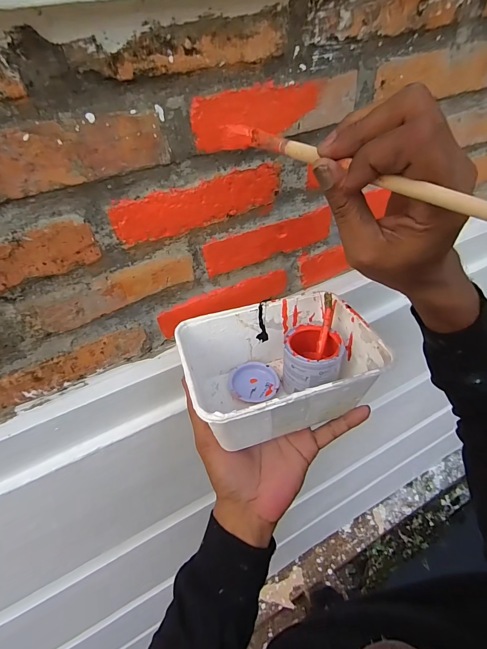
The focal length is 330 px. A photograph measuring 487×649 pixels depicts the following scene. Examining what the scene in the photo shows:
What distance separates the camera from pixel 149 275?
1.037 feet

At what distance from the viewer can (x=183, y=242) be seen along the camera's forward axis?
1.044ft

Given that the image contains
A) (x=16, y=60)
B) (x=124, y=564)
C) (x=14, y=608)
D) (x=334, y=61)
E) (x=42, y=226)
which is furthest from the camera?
(x=124, y=564)

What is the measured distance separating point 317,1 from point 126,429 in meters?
0.437

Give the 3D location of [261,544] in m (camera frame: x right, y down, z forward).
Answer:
(0.017, 0.203, 0.301)

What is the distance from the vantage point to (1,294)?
264 mm

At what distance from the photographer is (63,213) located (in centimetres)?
25.3

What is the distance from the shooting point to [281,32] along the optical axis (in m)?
0.241

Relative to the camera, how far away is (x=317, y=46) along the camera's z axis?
262 mm

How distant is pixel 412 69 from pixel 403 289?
0.747 feet

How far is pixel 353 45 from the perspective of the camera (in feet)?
0.903

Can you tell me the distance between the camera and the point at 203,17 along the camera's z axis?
216 millimetres

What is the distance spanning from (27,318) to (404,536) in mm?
1718

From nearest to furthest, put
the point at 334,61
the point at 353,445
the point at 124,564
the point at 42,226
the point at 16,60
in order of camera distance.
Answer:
the point at 16,60, the point at 42,226, the point at 334,61, the point at 353,445, the point at 124,564

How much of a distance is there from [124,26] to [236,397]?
0.294 m

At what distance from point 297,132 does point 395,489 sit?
1.559 m

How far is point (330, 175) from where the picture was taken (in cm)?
20.1

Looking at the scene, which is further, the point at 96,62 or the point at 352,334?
the point at 352,334

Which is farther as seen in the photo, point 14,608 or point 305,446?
point 14,608

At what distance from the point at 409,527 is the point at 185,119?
1778 millimetres

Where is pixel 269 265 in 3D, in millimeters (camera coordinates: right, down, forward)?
(31, -70, 382)

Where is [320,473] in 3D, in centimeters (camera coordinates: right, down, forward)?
(23.8, 46.0, 100.7)
